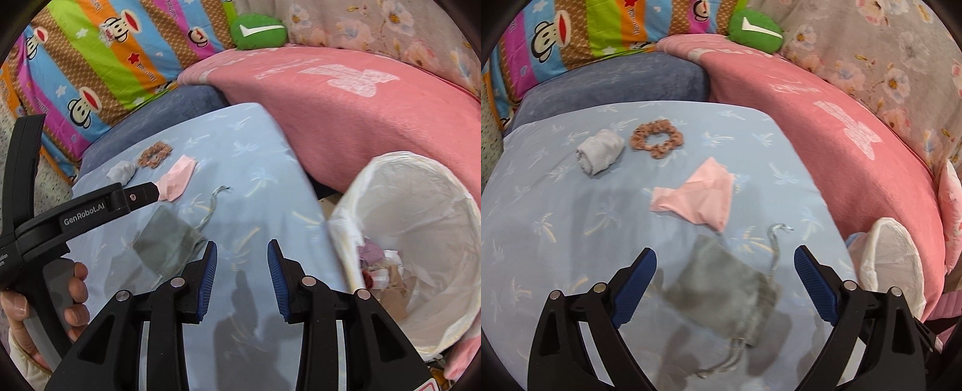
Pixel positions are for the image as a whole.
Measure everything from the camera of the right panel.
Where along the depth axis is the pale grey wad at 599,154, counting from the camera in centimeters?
17.6 cm
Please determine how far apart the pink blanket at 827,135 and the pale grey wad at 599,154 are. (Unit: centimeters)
41.6 cm
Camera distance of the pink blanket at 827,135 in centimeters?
34.7 cm
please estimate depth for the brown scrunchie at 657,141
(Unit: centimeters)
25.2 cm
